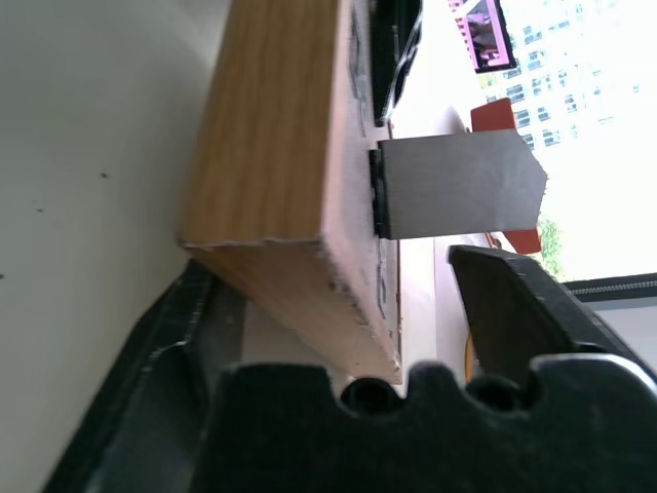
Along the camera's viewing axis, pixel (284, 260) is 2.5 inches out.
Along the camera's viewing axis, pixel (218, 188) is 2.5 inches out.
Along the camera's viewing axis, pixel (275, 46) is 2.8 inches out.
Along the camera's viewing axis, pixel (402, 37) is 5.8 inches out.
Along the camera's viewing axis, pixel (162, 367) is 2.5 inches out.
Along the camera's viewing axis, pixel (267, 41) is 2.8 inches out.
